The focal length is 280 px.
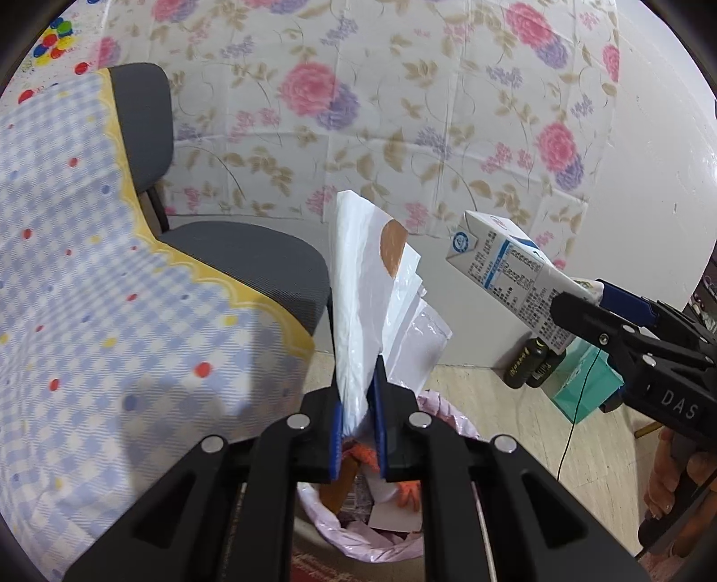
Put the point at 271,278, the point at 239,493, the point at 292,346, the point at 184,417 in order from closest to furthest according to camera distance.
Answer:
1. the point at 239,493
2. the point at 184,417
3. the point at 292,346
4. the point at 271,278

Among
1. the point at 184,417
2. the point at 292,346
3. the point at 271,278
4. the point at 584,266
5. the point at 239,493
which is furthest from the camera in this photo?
the point at 584,266

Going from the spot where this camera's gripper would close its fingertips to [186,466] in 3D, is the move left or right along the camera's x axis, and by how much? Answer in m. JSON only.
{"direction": "left", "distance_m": 0.045}

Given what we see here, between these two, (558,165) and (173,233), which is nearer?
(173,233)

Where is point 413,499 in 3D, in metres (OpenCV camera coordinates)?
(0.091, 0.322, 0.360)

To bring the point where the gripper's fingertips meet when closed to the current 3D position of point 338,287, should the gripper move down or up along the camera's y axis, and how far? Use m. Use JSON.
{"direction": "up", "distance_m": 0.041}

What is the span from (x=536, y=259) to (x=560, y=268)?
1.954 feet

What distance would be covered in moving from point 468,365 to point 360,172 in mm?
649

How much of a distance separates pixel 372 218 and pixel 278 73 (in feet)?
1.500

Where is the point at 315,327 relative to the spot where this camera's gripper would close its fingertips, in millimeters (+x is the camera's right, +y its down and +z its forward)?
(-42, -10, 141)

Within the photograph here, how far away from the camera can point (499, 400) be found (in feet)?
2.379

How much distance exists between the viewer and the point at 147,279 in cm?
27.4

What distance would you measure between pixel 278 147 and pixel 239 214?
0.177 meters

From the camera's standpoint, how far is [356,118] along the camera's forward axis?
413 millimetres

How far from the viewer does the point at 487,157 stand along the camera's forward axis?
0.433 m

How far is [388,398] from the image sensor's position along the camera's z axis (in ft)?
0.299

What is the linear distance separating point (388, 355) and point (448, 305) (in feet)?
1.822

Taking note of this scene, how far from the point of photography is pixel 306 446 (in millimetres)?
73

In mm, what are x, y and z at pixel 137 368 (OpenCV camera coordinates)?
(-188, 56, 175)

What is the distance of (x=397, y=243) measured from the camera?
149mm

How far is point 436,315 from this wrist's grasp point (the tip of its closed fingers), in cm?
7.0

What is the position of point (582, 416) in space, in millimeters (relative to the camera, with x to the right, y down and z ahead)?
(721, 366, 610)

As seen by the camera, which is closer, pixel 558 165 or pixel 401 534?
pixel 401 534

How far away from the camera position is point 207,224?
384 millimetres

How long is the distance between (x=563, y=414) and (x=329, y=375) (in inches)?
31.00

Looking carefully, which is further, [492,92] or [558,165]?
[558,165]

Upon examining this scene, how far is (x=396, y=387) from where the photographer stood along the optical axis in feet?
0.320
